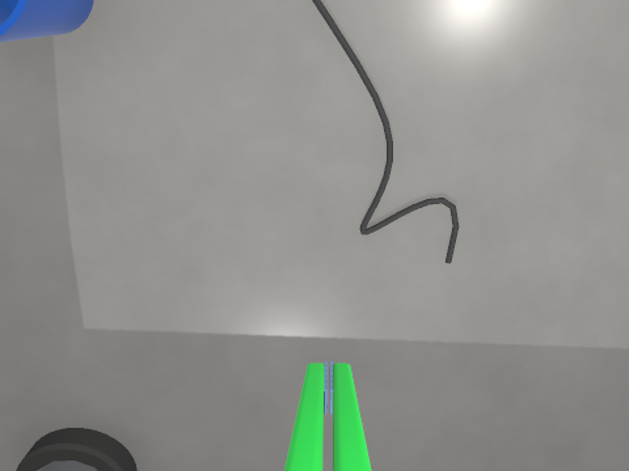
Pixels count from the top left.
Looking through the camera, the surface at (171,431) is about 38.4 cm away.
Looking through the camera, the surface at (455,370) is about 36.7 cm away.
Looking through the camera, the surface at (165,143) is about 30.7 cm away.
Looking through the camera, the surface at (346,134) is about 30.5 cm away.
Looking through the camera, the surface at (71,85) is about 29.5 cm away.
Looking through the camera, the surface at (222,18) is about 28.2 cm away.
